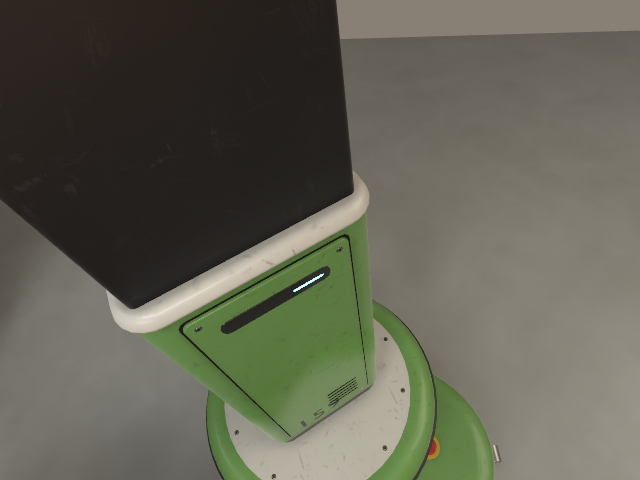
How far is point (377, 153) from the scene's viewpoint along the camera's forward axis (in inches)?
67.48

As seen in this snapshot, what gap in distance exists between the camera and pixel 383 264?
52.57 inches

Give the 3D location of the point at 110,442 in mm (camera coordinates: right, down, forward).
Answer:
(-621, 600, 1089)

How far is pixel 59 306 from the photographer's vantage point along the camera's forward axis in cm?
142.8

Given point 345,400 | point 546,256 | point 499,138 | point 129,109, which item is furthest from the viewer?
point 499,138

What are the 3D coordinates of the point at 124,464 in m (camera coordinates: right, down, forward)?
(-0.557, 0.639, 1.047)

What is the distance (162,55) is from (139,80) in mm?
14

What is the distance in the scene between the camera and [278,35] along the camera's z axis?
164 mm

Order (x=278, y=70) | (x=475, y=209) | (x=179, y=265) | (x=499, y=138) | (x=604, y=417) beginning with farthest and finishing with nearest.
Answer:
(x=499, y=138) > (x=475, y=209) > (x=604, y=417) > (x=179, y=265) > (x=278, y=70)

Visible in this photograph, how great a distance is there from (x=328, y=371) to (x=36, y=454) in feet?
3.908

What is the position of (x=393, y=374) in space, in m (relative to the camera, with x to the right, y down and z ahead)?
(0.121, 0.222, 0.608)

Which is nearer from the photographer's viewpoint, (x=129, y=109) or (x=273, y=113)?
(x=129, y=109)

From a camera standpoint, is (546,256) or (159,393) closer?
(159,393)

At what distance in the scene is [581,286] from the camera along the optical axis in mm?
1178

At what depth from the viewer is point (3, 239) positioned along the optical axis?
5.629 ft

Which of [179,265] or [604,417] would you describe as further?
[604,417]

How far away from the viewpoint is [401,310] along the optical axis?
3.988 feet

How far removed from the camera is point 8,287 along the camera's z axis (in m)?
1.526

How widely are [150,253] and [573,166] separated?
173.7cm

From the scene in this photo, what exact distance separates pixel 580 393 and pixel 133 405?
1.299 meters

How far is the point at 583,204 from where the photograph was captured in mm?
1373

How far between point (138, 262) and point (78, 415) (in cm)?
127.1

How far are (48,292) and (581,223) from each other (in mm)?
2057
